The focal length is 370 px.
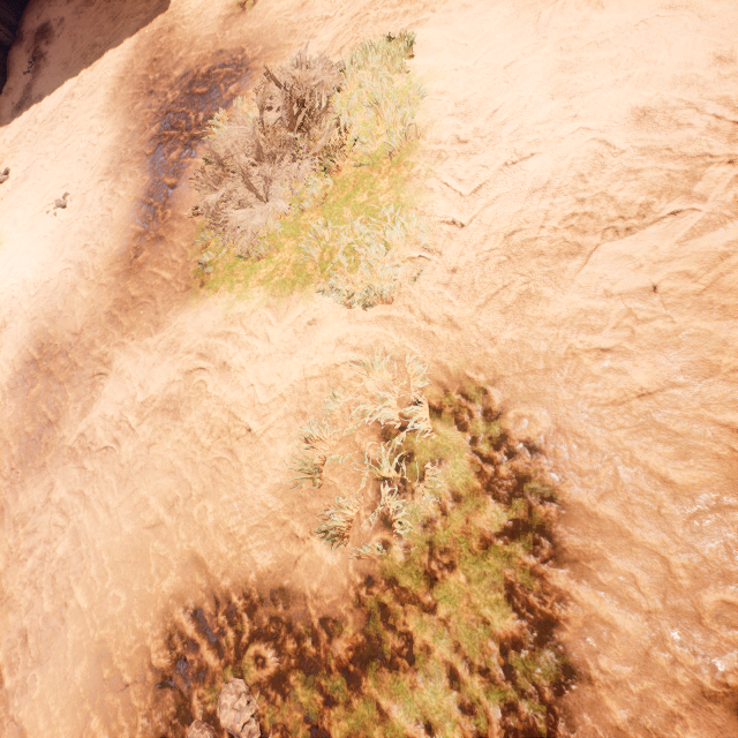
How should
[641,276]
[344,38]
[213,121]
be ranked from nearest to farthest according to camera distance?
[641,276], [344,38], [213,121]

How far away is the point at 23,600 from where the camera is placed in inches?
125

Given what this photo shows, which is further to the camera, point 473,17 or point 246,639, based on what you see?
point 473,17

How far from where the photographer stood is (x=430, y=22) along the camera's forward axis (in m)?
3.12

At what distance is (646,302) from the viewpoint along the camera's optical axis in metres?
1.80

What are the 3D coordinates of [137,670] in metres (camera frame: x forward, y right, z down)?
(2.45, -1.54, 2.00)

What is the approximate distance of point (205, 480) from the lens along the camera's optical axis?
2693 mm

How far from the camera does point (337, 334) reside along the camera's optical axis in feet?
8.35

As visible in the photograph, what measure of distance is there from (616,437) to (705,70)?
2088 mm

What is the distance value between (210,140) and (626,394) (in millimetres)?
4375

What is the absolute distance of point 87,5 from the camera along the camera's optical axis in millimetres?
8352

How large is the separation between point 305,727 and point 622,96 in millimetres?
3885

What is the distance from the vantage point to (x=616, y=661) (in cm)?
146

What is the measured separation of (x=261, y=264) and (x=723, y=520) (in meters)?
3.15

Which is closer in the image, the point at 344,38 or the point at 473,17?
the point at 473,17

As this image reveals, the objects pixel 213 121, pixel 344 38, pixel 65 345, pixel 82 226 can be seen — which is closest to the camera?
pixel 344 38

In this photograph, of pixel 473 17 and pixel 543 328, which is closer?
pixel 543 328

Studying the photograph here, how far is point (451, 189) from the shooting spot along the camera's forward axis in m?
2.50

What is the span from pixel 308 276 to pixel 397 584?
2.12m

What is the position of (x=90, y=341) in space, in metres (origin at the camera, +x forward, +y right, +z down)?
(3.89, -2.94, -0.29)

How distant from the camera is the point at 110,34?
7098mm

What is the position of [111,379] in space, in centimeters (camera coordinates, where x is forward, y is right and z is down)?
(357, -249, 11)

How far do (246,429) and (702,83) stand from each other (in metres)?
3.40
